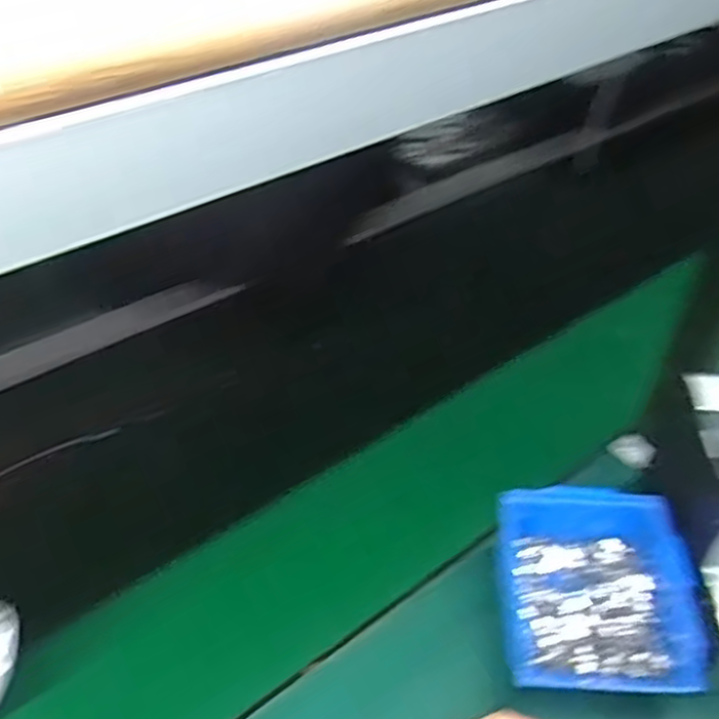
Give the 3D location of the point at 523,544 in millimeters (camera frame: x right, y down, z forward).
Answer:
(136, 153, 613)

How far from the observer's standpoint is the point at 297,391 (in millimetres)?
892

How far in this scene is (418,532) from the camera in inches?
27.64

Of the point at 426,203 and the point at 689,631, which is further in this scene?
the point at 426,203

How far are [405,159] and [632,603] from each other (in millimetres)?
843

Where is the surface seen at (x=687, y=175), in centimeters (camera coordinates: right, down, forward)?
(29.3, -16.4, 63.7)

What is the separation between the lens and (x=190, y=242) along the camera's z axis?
913mm

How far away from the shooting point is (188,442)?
2.934ft

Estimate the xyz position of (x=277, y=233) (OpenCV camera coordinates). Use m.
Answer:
(-0.094, -0.145, 0.837)

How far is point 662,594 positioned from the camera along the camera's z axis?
57.3 centimetres

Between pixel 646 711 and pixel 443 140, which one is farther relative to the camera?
pixel 443 140

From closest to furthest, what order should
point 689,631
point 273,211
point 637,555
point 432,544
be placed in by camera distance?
point 689,631 → point 637,555 → point 432,544 → point 273,211

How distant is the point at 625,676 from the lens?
521mm

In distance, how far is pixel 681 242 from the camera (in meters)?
0.704

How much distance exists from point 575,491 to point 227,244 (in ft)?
1.691

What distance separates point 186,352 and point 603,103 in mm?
635

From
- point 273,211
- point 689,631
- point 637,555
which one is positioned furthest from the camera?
point 273,211

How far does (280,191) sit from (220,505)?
0.382 m

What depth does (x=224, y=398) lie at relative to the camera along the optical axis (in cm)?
89.3

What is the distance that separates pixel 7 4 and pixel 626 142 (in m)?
0.623

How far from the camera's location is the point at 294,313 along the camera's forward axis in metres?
0.870

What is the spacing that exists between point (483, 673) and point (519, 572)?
0.082 metres

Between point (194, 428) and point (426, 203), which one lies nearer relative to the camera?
point (194, 428)
